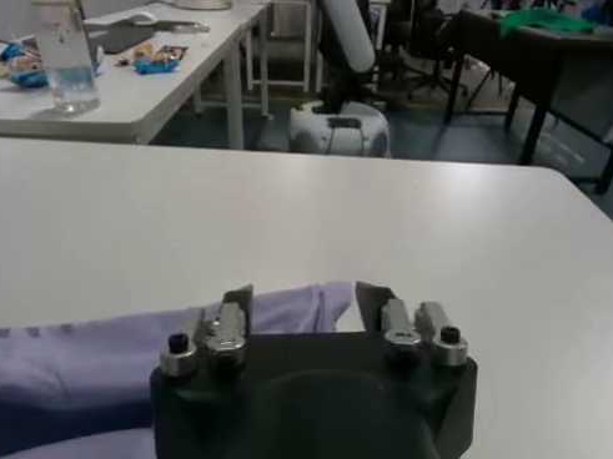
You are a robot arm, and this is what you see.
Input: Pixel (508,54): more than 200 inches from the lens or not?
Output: No.
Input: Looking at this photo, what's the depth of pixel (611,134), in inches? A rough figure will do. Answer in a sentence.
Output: Pixel (611,134) sits 83 inches from the camera.
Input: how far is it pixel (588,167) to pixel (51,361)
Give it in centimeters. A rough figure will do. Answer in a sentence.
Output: In the real scene, pixel (588,167) and pixel (51,361) are separated by 295 centimeters, point to point.
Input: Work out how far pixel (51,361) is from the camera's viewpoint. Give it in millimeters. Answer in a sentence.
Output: Pixel (51,361) appears at a camera distance of 262 millimeters.
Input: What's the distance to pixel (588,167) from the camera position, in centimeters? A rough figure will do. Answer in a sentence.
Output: In this image, the depth of pixel (588,167) is roughly 248 centimeters.
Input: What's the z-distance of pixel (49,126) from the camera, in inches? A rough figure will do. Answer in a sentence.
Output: Measured from the camera, pixel (49,126) is 26 inches away.
